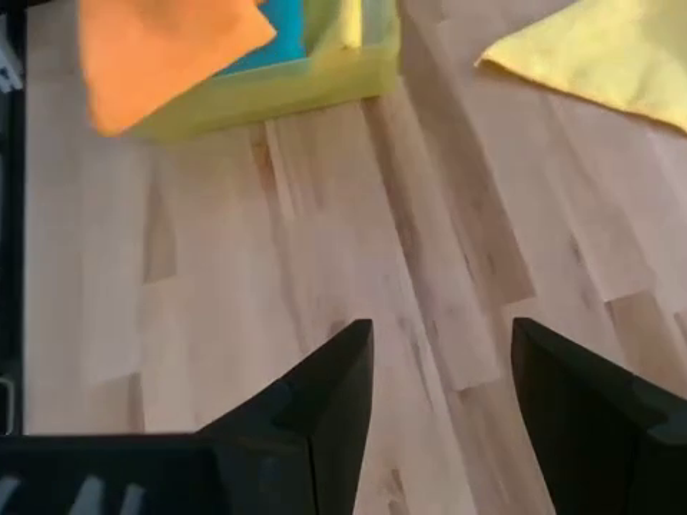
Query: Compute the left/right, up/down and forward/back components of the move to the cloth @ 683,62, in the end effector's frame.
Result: 0.235 m right / 0.076 m up / 0.344 m forward
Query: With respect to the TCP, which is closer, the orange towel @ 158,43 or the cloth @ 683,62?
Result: the orange towel
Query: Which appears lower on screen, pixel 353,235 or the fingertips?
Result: the fingertips
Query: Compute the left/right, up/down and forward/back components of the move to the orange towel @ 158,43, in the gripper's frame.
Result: 0.189 m left / 0.085 m up / 0.271 m forward
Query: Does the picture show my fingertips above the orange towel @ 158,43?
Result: no
